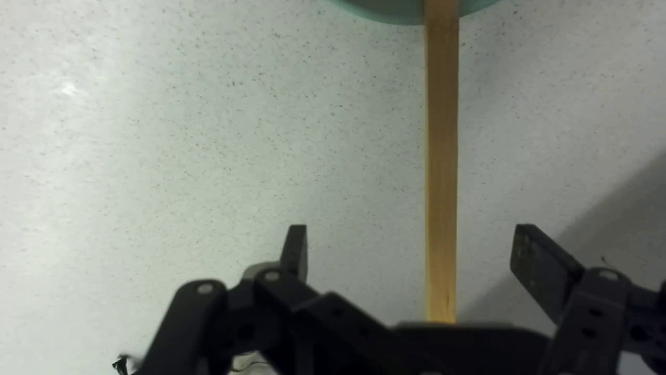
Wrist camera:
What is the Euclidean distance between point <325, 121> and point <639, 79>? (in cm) About 27.5 cm
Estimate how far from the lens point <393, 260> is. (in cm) About 46.9 cm
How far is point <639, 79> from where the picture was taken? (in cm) About 33.2 cm
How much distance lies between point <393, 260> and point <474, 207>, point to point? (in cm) About 11.6 cm
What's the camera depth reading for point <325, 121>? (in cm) About 32.4 cm
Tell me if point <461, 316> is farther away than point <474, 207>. Yes
